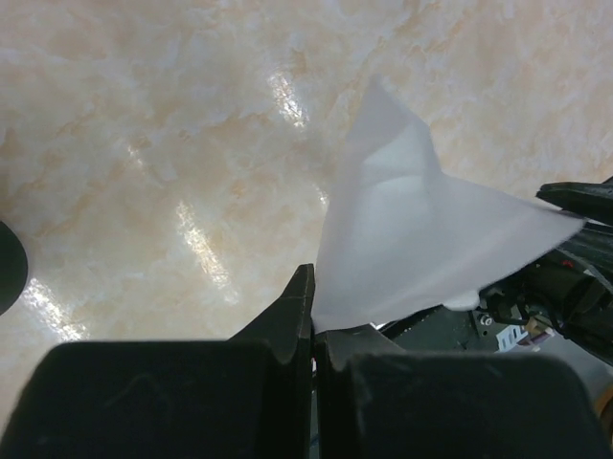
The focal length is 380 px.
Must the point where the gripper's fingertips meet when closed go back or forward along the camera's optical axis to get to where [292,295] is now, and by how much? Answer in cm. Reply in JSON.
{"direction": "back", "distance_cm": 3.9}

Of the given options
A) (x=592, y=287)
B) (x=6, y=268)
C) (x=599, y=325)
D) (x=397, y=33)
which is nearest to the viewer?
(x=6, y=268)

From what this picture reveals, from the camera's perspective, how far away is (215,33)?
0.892ft

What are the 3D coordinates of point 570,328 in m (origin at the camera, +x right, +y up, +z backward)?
(0.270, -0.103, -0.386)

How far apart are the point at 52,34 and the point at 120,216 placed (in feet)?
0.41

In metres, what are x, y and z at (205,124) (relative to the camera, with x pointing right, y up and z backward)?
(-0.081, 0.081, -0.287)

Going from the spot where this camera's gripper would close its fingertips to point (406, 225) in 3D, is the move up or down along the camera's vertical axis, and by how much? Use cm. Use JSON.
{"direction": "up", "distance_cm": 2.1}

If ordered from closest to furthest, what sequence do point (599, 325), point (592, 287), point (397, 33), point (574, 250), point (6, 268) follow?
point (574, 250) → point (6, 268) → point (397, 33) → point (599, 325) → point (592, 287)

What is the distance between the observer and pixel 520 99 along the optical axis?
39.1 centimetres

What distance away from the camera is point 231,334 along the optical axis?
344 mm

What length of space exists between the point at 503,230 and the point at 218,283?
0.827 ft

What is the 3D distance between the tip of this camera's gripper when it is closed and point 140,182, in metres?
0.19

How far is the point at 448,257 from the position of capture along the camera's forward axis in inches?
4.63

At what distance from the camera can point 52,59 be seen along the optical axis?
0.792 ft

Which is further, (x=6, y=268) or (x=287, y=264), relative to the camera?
(x=287, y=264)

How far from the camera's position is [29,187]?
25.6 cm

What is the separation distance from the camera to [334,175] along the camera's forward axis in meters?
0.34

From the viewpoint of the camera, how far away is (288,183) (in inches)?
12.76

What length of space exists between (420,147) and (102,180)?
23.9cm

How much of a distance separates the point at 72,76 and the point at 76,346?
10.96 inches

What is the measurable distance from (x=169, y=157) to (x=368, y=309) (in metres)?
0.23

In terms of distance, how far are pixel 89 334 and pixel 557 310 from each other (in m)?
0.46

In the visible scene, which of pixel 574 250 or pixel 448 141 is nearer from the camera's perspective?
pixel 574 250

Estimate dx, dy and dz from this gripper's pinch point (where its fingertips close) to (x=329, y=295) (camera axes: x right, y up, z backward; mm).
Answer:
(4, 0, 39)

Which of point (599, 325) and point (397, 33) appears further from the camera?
point (599, 325)

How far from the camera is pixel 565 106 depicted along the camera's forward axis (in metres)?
0.42

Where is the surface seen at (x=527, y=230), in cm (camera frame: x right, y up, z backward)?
(7.2, 0.0, -12.4)
